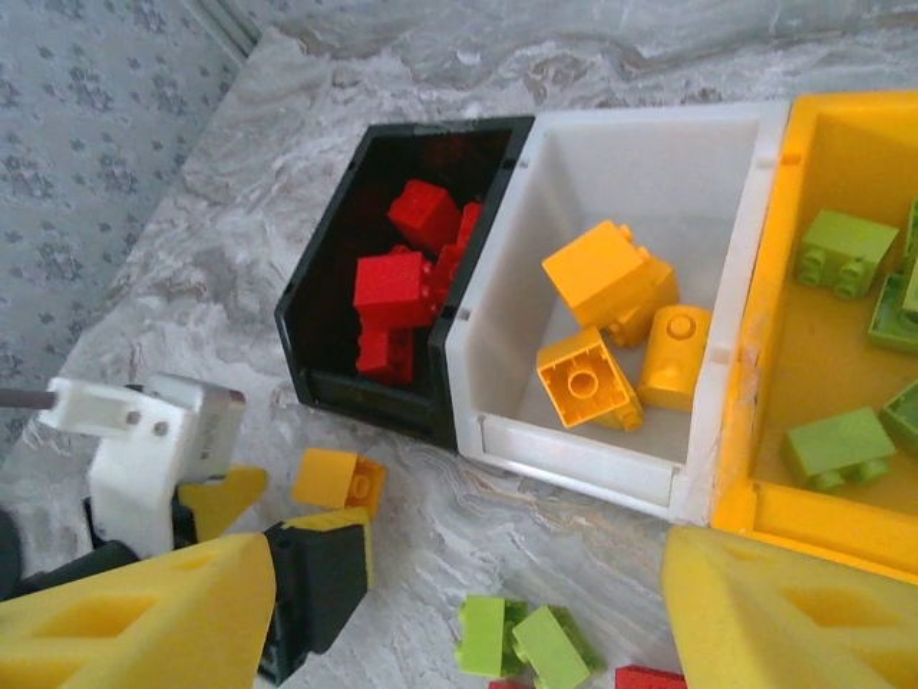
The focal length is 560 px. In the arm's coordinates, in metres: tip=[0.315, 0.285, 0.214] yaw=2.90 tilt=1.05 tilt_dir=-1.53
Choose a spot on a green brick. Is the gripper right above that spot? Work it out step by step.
Green brick: pixel (834, 451)
Where the gripper would land: (661, 629)
Error right in the picture ≈ 0.081 m
Error up in the picture ≈ 0.055 m
Picture right, in the arm's axes = (cos(yaw), sin(yaw)) = (cos(2.90), sin(2.90)) = (-0.971, 0.239)
Picture up, in the arm's axes = (-sin(yaw), cos(yaw)) = (-0.239, -0.971)
Move = error right × picture right + error up × picture up = 0.081 × (-0.971, 0.239) + 0.055 × (-0.239, -0.971) = (-0.092, -0.034) m
Target = tip + move = (0.315, 0.285) + (-0.092, -0.034) = (0.223, 0.251) m
Distance to move = √((-0.092)² + (-0.034)²) = 0.098 m
Lined up (within 0.02 m)? 0.098 ≥ 0.02, so no
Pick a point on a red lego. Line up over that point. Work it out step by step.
Red lego: pixel (425, 214)
Where the gripper would land: (661, 629)
Error right in the picture ≈ -0.092 m
Error up in the picture ≈ 0.240 m
Picture right, in the arm's axes = (cos(yaw), sin(yaw)) = (cos(2.90), sin(2.90)) = (-0.971, 0.239)
Picture up, in the arm's axes = (-sin(yaw), cos(yaw)) = (-0.239, -0.971)
Move = error right × picture right + error up × picture up = -0.092 × (-0.971, 0.239) + 0.240 × (-0.239, -0.971) = (0.032, -0.255) m
Target = tip + move = (0.315, 0.285) + (0.032, -0.255) = (0.347, 0.030) m
Distance to move = √(0.032² + (-0.255)²) = 0.257 m
Lined up before the move (within 0.02 m)? 0.257 ≥ 0.02, so no
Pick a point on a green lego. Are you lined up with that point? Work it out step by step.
Green lego: pixel (842, 247)
Where the gripper would land: (661, 629)
Error right in the picture ≈ 0.112 m
Error up in the picture ≈ 0.143 m
Picture right, in the arm's axes = (cos(yaw), sin(yaw)) = (cos(2.90), sin(2.90)) = (-0.971, 0.239)
Picture up, in the arm's axes = (-sin(yaw), cos(yaw)) = (-0.239, -0.971)
Move = error right × picture right + error up × picture up = 0.112 × (-0.971, 0.239) + 0.143 × (-0.239, -0.971) = (-0.143, -0.112) m
Target = tip + move = (0.315, 0.285) + (-0.143, -0.112) = (0.172, 0.173) m
Distance to move = √((-0.143)² + (-0.112)²) = 0.182 m
Lined up (within 0.02 m)? 0.182 ≥ 0.02, so no
